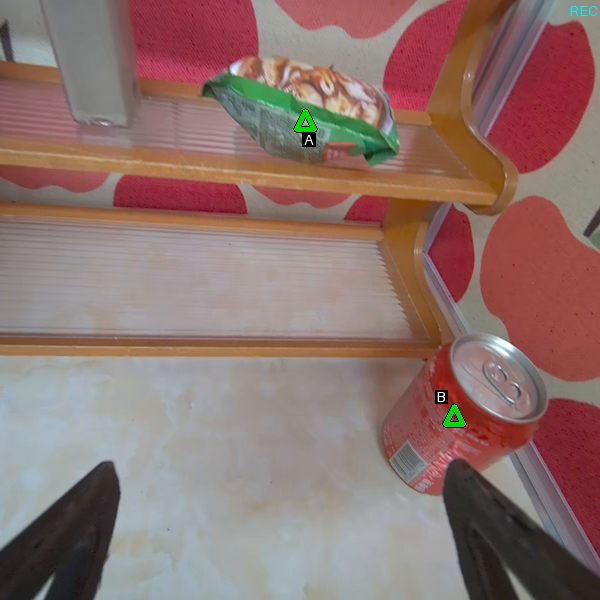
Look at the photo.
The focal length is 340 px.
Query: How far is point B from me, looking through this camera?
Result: About 7.7 inches
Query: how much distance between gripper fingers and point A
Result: About 7.1 inches
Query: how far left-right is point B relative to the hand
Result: Right by 4.1 inches
